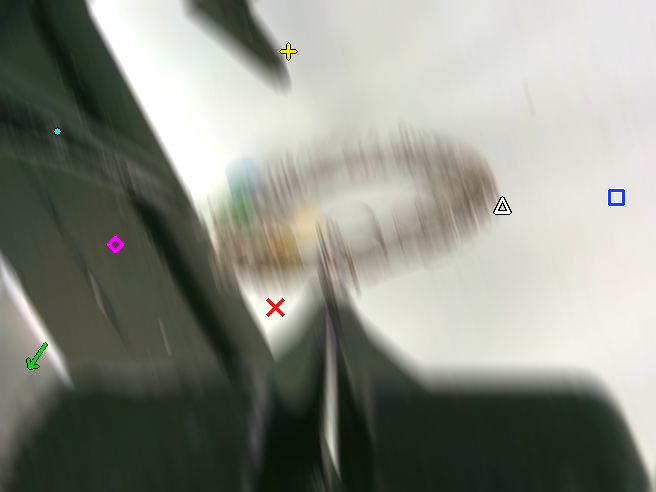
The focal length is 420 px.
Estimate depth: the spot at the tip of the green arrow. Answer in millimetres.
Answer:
About 352 millimetres
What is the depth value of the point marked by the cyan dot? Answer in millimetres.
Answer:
About 117 millimetres
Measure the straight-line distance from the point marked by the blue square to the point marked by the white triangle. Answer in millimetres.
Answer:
About 79 millimetres
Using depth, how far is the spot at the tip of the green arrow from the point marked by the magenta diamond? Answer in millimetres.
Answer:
About 137 millimetres
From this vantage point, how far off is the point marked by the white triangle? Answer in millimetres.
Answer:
About 299 millimetres
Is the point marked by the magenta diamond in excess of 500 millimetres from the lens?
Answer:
Nope
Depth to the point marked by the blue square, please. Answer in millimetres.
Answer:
About 291 millimetres
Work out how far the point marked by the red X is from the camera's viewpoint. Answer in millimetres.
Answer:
About 328 millimetres
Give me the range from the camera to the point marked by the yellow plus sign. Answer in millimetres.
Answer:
About 296 millimetres
